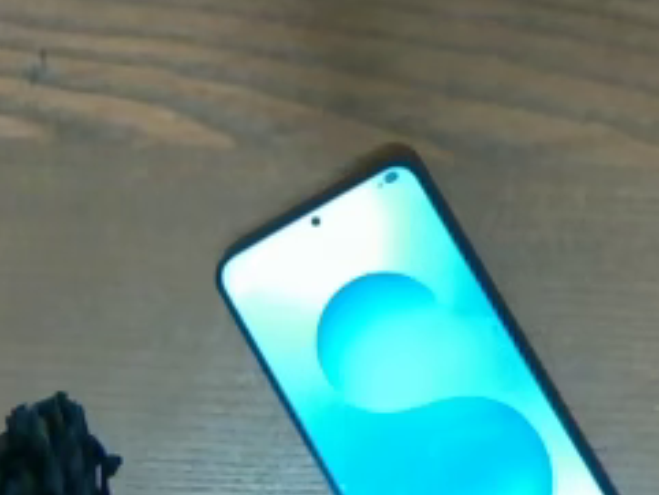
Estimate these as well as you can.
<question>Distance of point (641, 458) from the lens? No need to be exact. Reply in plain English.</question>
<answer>The camera is separated from point (641, 458) by 29 centimeters.</answer>
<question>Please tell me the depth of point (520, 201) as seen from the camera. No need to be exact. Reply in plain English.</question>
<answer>From the lens, point (520, 201) is about 30 centimeters away.</answer>
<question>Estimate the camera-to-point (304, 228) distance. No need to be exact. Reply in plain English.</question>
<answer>From the viewpoint of this photo, point (304, 228) is 30 centimeters away.</answer>
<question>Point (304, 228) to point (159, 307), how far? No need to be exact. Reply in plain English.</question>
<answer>Straight-line distance, point (304, 228) to point (159, 307): 5 centimeters.</answer>
